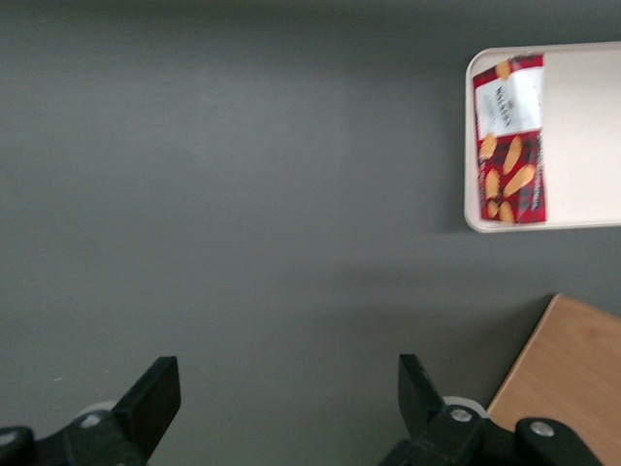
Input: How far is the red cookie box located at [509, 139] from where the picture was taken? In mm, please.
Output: 506 millimeters
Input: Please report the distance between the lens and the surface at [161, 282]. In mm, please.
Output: 597 millimeters
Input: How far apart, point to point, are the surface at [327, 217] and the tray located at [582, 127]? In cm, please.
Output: 41.0 centimeters
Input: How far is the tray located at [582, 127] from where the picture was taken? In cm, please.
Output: 56.7 centimeters
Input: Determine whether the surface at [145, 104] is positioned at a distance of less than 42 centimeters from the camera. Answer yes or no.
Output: no
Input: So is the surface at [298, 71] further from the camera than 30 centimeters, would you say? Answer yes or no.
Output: yes
